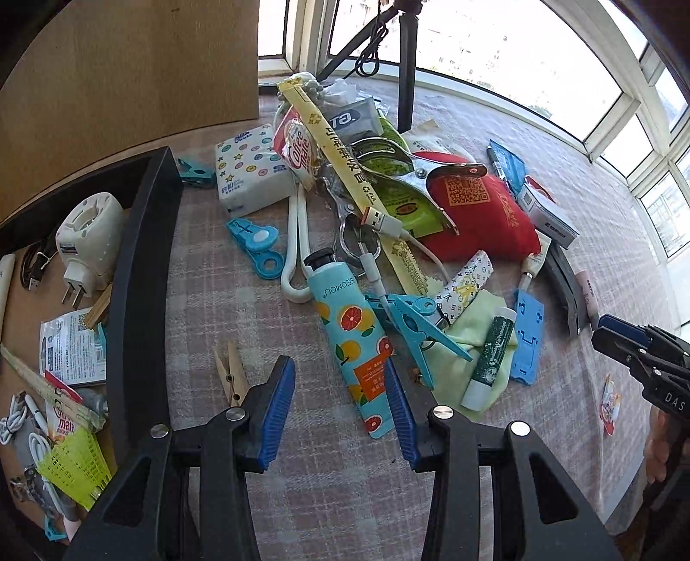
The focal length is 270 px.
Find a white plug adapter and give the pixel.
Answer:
(89, 246)

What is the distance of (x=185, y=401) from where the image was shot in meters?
0.130

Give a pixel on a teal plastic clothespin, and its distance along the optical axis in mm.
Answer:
(414,324), 138 mm

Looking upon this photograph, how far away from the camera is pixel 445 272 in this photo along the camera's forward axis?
0.185 meters

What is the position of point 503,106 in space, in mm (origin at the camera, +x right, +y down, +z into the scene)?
(344, -392, 373)

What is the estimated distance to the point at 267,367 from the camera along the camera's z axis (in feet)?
0.482

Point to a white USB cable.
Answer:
(389, 226)

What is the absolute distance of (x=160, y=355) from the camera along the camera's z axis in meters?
0.130

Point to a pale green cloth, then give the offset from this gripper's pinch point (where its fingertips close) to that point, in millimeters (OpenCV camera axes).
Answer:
(456, 374), offset (70, 14, 13)

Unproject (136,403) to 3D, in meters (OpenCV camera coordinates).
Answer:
(-0.100, 0.054, 0.092)

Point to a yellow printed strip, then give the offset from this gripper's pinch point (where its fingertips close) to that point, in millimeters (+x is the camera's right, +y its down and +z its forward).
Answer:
[345, 164], offset (4, -128, 47)

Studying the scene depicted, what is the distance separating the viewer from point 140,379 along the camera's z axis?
0.336ft

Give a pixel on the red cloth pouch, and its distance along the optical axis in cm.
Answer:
(479, 214), 17.4 cm

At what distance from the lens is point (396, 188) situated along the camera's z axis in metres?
0.187

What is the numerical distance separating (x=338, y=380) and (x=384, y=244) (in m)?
0.091

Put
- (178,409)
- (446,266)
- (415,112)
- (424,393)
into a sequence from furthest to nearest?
(415,112)
(446,266)
(178,409)
(424,393)

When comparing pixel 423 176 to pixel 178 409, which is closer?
pixel 178 409

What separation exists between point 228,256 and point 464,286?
0.162 m

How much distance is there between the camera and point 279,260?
0.171m

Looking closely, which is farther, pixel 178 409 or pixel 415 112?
pixel 415 112

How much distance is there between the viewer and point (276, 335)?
0.155 metres

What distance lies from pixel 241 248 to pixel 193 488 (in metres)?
0.164

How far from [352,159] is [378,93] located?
0.735 ft
